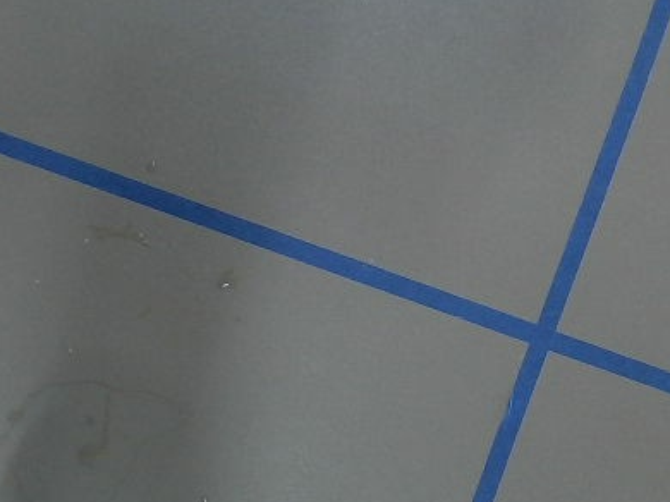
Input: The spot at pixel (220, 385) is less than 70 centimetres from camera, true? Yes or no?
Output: Yes.
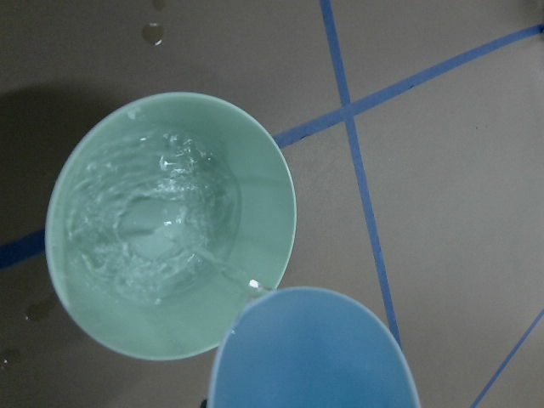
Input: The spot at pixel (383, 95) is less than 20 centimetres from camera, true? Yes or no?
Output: No.
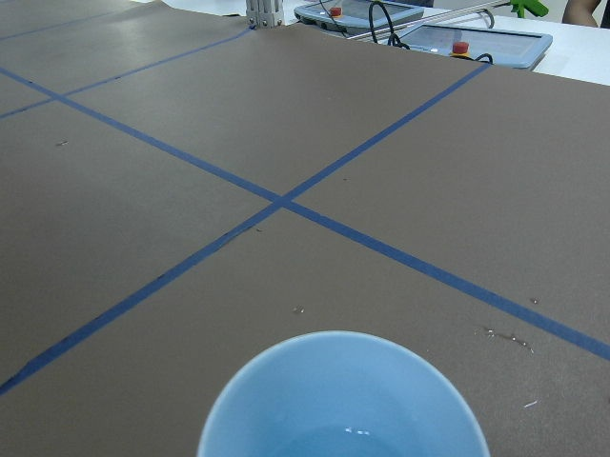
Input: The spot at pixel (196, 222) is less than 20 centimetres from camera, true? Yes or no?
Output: No.
